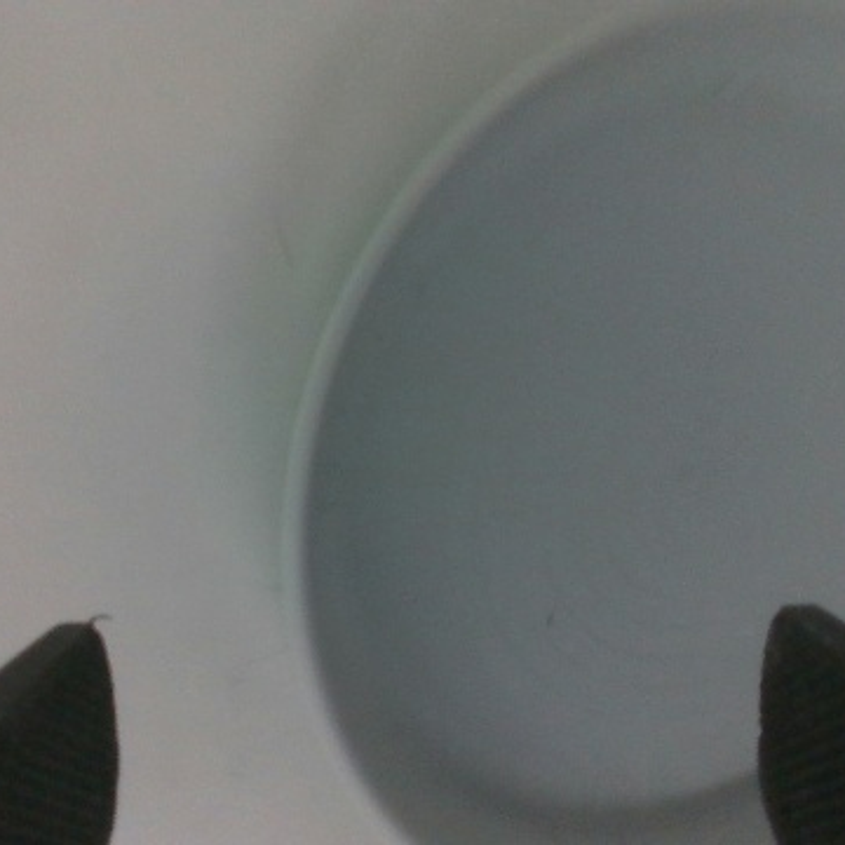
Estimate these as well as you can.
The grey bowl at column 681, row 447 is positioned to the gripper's right.
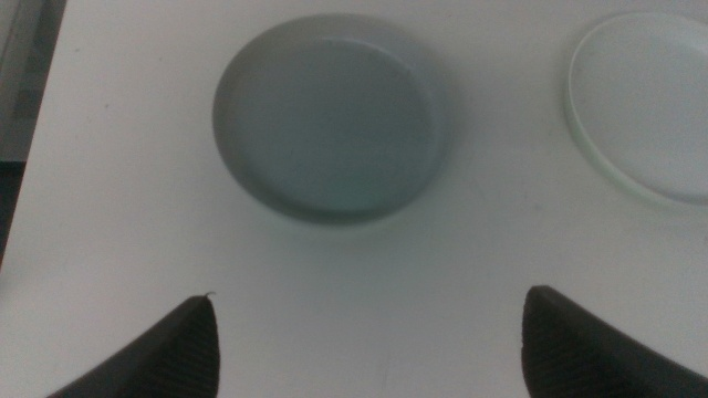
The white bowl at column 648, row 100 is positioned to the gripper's right.
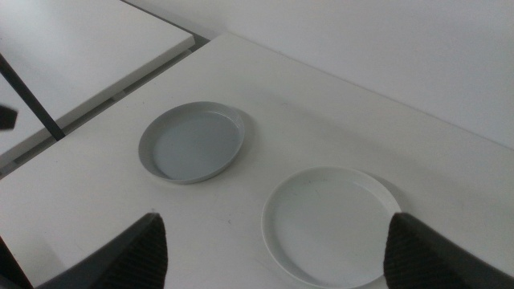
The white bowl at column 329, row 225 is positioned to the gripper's right.
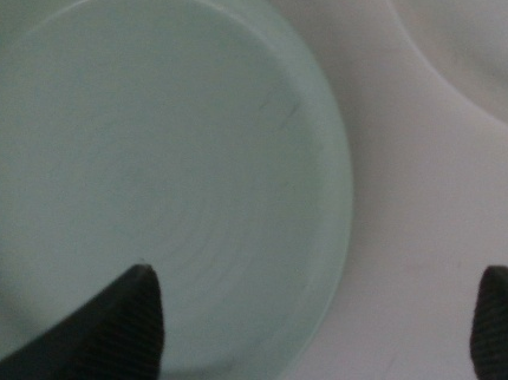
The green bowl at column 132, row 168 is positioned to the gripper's left.
